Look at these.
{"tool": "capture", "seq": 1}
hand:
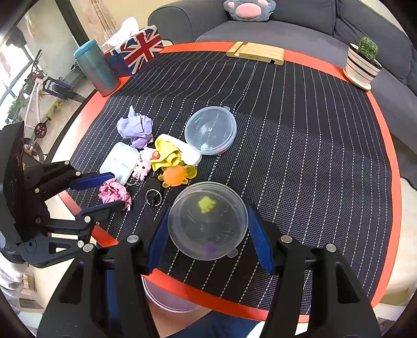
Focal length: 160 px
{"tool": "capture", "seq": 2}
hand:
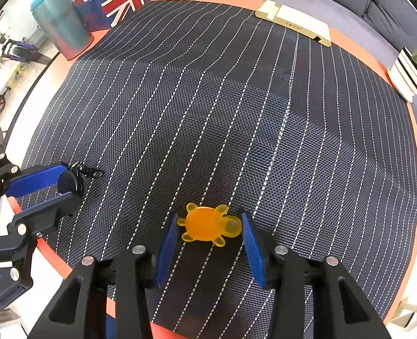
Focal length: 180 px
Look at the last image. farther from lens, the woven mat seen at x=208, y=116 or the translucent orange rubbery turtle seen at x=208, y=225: The woven mat
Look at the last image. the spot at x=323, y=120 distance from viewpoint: 14.2 cm
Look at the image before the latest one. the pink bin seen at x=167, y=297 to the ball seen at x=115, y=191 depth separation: 21.8 cm
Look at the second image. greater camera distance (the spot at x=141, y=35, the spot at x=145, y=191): The spot at x=141, y=35
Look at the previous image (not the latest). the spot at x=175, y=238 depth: 10.9 cm
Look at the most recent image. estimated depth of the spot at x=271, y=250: 7.6 cm
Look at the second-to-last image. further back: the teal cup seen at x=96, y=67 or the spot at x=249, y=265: The teal cup seen at x=96, y=67
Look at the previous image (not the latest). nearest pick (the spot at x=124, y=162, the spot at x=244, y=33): The spot at x=124, y=162
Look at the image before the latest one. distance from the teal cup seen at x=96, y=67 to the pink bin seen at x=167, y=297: 67.3 cm
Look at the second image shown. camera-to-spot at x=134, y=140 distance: 14.4 cm
